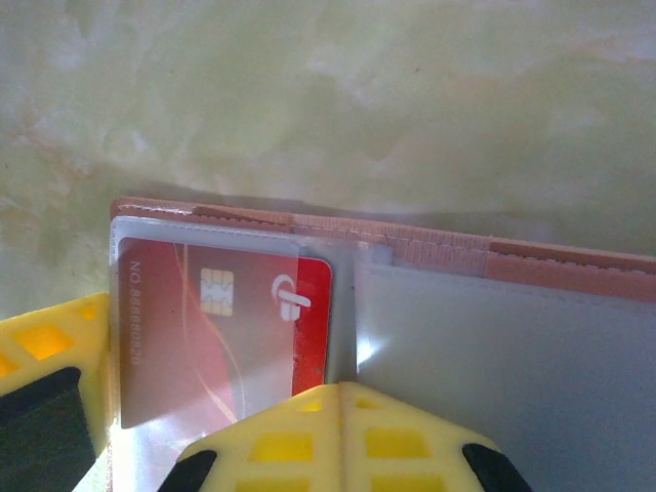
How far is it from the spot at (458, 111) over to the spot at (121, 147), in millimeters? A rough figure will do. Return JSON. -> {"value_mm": 91}
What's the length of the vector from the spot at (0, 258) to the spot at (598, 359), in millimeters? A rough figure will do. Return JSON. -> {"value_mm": 180}
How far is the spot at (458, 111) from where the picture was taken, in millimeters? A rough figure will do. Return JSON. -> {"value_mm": 80}
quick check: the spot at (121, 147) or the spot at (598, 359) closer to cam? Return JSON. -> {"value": "spot at (598, 359)"}
